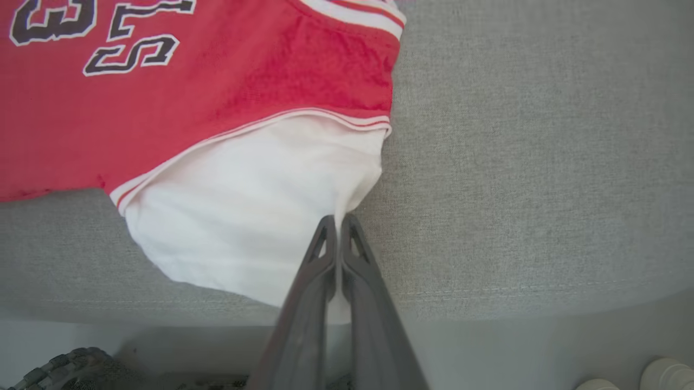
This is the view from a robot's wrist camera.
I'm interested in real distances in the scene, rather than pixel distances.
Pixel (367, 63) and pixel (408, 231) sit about 111mm from each other.
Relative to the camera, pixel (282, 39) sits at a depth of 167mm.
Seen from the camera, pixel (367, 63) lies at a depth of 167mm.
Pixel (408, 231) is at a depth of 168mm.
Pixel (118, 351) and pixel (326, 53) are 250mm apart.
